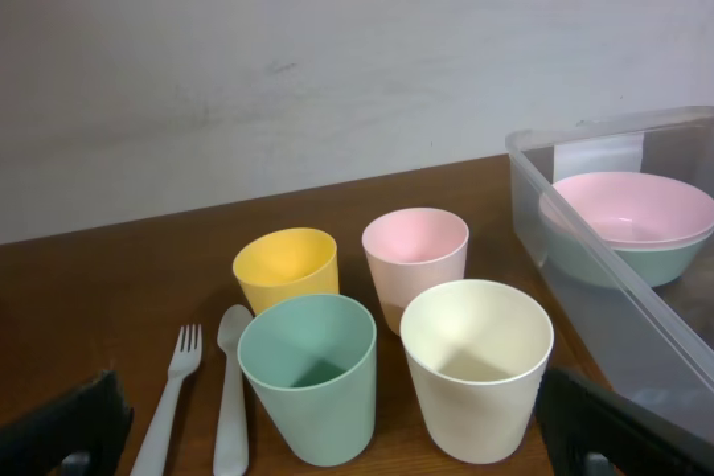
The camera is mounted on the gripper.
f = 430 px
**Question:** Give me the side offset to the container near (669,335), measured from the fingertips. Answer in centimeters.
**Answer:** right by 15.0 centimeters

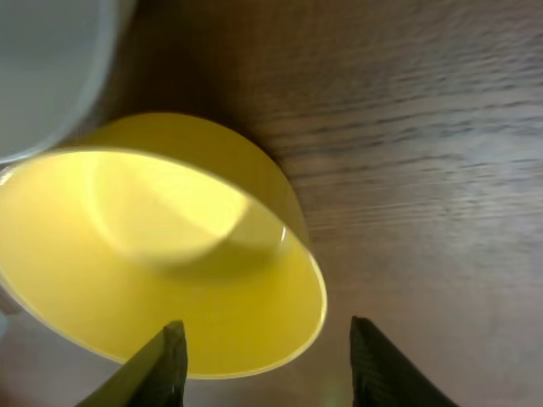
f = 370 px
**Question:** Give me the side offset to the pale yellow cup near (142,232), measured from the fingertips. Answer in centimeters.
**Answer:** left by 5.6 centimeters

